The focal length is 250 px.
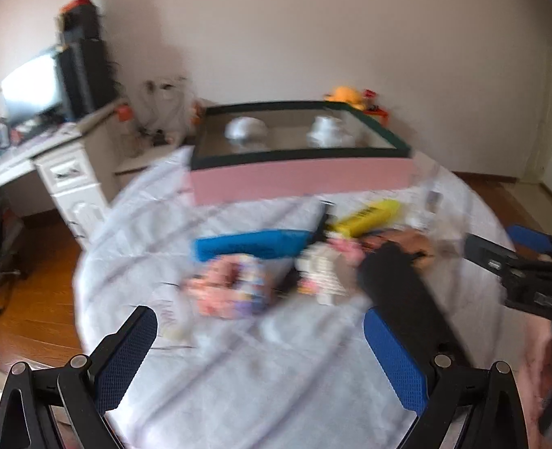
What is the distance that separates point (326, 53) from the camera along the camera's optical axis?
1.126 meters

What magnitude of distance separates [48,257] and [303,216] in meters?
1.746

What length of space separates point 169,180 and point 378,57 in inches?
57.65

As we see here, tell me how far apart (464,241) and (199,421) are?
0.709 ft

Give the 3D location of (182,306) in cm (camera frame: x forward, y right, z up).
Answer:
(17.8, -7.2, -6.4)

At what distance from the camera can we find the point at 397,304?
13.8cm

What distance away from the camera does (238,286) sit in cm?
17.4

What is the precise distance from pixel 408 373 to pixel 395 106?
170.7 cm

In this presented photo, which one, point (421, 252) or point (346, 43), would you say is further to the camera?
point (346, 43)

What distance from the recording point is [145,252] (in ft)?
0.724

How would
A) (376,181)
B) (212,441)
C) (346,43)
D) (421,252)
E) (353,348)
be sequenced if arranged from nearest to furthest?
(212,441) < (353,348) < (421,252) < (376,181) < (346,43)

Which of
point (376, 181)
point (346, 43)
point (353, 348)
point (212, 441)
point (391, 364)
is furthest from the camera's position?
point (346, 43)

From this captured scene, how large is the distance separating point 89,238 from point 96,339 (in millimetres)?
1164

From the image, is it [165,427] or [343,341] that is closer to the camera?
[165,427]

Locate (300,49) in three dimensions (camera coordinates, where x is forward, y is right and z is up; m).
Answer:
(1.103, 0.151, 0.937)

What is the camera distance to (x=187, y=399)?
12.4 cm

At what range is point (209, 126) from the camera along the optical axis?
1.423 ft

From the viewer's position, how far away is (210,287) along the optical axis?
0.173m

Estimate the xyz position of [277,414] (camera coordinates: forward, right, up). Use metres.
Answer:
(0.120, 0.003, -0.114)

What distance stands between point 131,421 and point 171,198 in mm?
251

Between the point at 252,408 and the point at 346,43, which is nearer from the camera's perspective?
the point at 252,408

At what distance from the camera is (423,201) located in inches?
11.42

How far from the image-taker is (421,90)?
130.0cm
